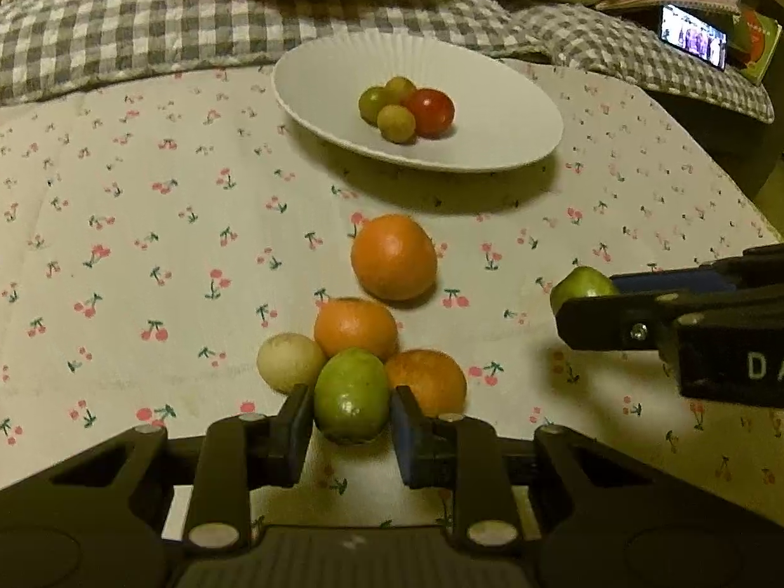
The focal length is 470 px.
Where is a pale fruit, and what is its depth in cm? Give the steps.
Pixel: (289, 361)
Edge pixels: (274, 390), (302, 334)
Span in pixels = √((302 − 274)² + (390 − 334)²) = 63 px
Real span ≈ 2.5 cm
Depth = focal length × real span ÷ span in pixels = 470 × 2.5 ÷ 63 = 18.7 cm
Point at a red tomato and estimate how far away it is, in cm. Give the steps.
Pixel: (432, 112)
Edge pixels: (422, 88), (442, 135)
Span in pixels = √((442 − 422)² + (135 − 88)²) = 51 px
Real span ≈ 3.7 cm
Depth = focal length × real span ÷ span in pixels = 470 × 3.7 ÷ 51 = 34.1 cm
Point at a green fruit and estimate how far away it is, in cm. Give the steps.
Pixel: (352, 395)
Edge pixels: (348, 444), (357, 347)
Span in pixels = √((357 − 348)² + (444 − 347)²) = 97 px
Real span ≈ 3.3 cm
Depth = focal length × real span ÷ span in pixels = 470 × 3.3 ÷ 97 = 16.0 cm
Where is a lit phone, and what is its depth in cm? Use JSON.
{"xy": [693, 36], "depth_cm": 54.4}
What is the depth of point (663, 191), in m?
0.34
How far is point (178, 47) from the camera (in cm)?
36.4
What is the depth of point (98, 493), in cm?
6.4
